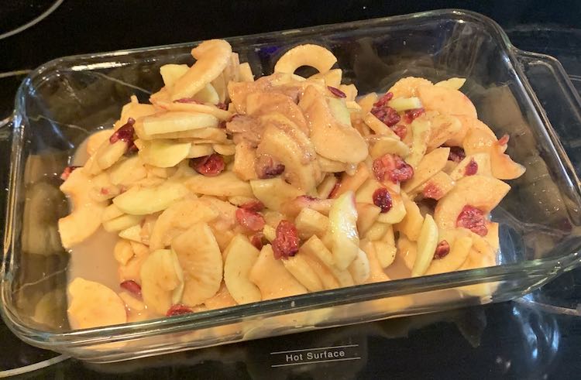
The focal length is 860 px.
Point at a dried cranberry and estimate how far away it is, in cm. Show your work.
Position in the image: (392, 169)
Endpoints: (373, 165), (413, 172)
Apparent span = √((413 − 373)² + (172 − 165)²) = 41 px
Real span ≈ 2.3 cm
Depth = focal length × real span / apparent span = 860 × 2.3 / 41 = 48.2 cm
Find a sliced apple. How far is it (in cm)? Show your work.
Position in the image: (198, 263)
Endpoints: (196, 224), (201, 302)
Apparent span = √((201 − 196)² + (302 − 224)²) = 78 px
Real span ≈ 4.2 cm
Depth = focal length × real span / apparent span = 860 × 4.2 / 78 = 46.3 cm
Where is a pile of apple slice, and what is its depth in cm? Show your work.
Position in the image: (280, 187)
Endpoints: (63, 218), (516, 164)
Apparent span = √((516 − 63)² + (218 − 164)²) = 456 px
Real span ≈ 25.7 cm
Depth = focal length × real span / apparent span = 860 × 25.7 / 456 = 48.5 cm
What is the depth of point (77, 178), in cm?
53.4
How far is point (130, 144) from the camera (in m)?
0.51
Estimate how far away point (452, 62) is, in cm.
57.1
